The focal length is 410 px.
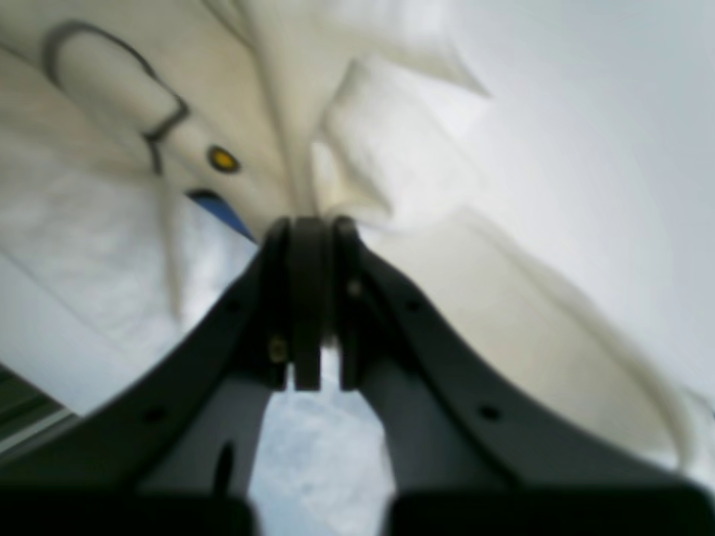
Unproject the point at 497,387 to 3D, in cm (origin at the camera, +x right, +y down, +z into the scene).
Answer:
(2.2, 1.9, 6.5)

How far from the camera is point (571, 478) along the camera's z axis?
4.9 centimetres

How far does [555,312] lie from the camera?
15.7cm

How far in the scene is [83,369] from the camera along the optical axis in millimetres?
177

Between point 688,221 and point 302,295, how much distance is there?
0.154 m

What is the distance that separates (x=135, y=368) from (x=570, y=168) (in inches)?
7.80

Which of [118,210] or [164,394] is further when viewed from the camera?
[118,210]

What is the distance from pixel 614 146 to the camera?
0.160 meters

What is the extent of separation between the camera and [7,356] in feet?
0.588

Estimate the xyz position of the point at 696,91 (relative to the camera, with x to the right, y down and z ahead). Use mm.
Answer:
(123, -64, 158)

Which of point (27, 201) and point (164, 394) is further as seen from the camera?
point (27, 201)

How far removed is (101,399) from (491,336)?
172 millimetres

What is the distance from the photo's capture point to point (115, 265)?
6.79 inches

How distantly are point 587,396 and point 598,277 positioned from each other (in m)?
0.045

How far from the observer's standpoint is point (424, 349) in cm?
7.2

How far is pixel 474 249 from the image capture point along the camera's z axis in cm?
15.6

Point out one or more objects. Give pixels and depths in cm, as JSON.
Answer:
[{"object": "shirt", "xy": [70, 186], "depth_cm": 17.2}]
